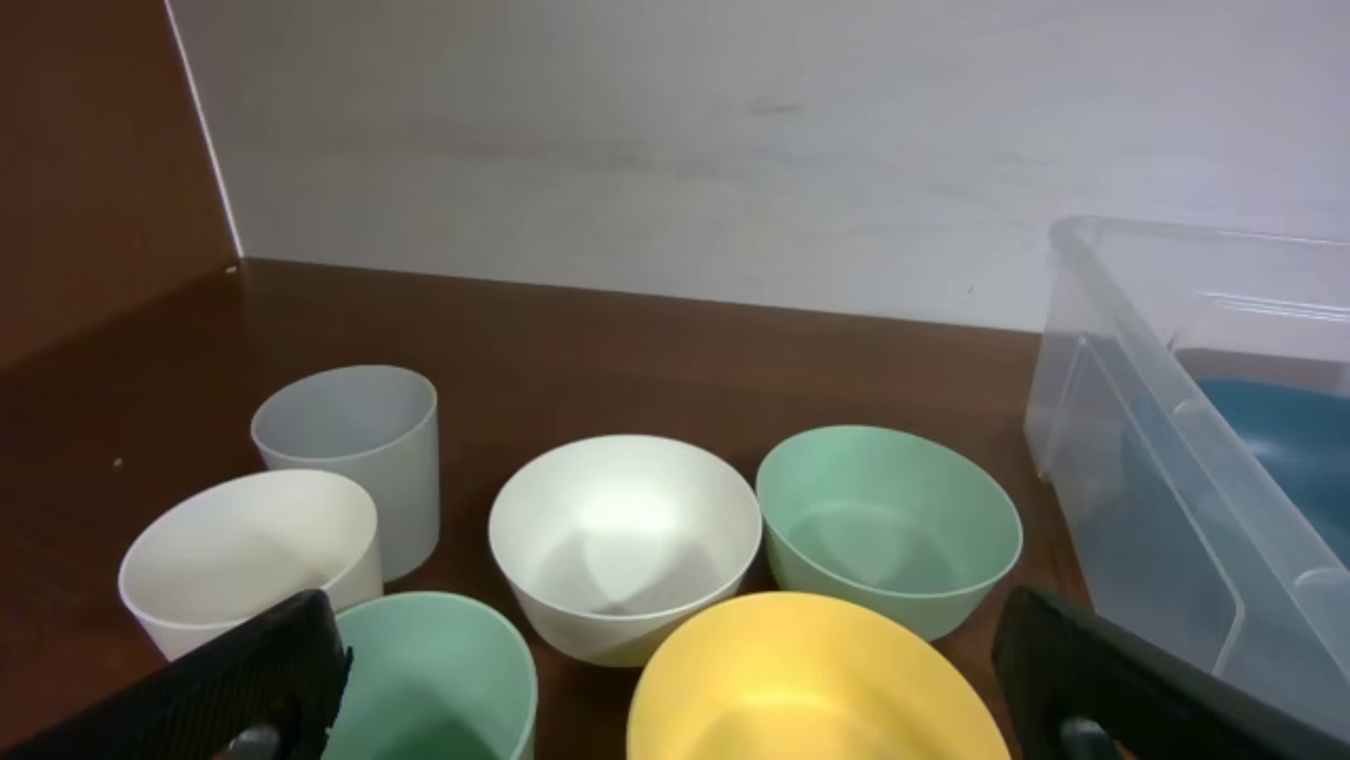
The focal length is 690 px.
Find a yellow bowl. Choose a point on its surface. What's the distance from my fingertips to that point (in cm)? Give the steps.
Where the fingertips would meet: pixel (671, 624), depth ≈ 9.5 cm
Yellow bowl: pixel (789, 676), depth ≈ 26.6 cm
Forward = object depth − fingertip depth = 26.6 − 9.5 = 17.1 cm
Right of the fingertips ≈ 4.4 cm
Down from the fingertips ≈ 8.1 cm
Distance = √(forward² + right² + down²) = √(17.1² + 4.4² + 8.1²) = 19.4 cm
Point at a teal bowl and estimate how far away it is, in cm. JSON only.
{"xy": [893, 524], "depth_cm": 36.6}
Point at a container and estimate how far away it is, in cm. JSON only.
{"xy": [625, 526], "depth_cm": 35.4}
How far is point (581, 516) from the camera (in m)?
0.349
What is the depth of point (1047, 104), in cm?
51.3
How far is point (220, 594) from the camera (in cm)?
25.3
